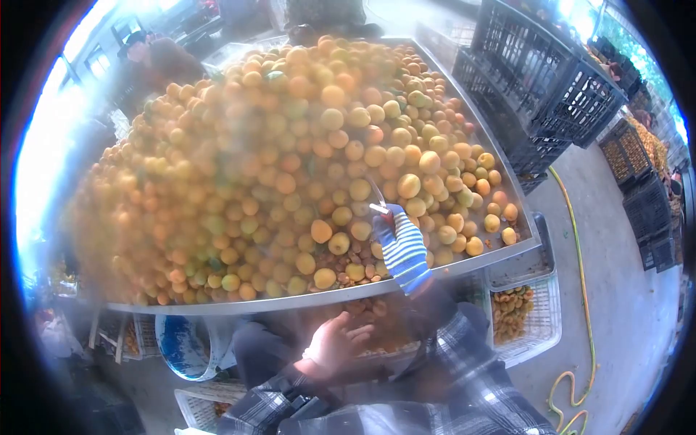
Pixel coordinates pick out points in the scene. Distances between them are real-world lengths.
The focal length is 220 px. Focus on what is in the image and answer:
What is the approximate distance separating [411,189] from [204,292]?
1.827ft

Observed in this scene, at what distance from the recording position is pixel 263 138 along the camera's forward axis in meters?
0.433

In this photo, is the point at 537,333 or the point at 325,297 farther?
the point at 537,333

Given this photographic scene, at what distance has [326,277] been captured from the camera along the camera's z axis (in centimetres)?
44.2

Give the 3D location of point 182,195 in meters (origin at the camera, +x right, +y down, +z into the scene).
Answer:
(-0.458, -0.078, 0.447)

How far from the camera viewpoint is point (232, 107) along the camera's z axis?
408 millimetres

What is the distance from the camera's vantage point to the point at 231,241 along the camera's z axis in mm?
477

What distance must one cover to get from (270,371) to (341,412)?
0.162 m

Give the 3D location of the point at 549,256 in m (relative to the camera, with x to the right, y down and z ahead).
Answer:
(0.706, 0.115, 0.589)

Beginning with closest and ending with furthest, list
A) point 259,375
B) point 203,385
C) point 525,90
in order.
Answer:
point 259,375, point 525,90, point 203,385

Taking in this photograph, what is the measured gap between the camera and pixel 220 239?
1.538ft

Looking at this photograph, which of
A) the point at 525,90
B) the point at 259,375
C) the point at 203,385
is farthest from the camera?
the point at 203,385

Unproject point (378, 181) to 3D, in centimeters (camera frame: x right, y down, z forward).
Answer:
(4.5, -9.6, 48.6)

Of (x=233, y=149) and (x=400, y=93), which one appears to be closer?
(x=233, y=149)

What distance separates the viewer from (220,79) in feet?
1.246

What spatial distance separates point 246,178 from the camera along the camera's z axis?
449 mm

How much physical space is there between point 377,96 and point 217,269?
0.564m

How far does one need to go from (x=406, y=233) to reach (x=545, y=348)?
28.69 inches

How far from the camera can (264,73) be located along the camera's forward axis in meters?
0.395

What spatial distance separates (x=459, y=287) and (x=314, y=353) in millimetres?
649

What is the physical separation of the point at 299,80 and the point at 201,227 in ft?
1.380

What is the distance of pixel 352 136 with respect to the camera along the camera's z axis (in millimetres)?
436
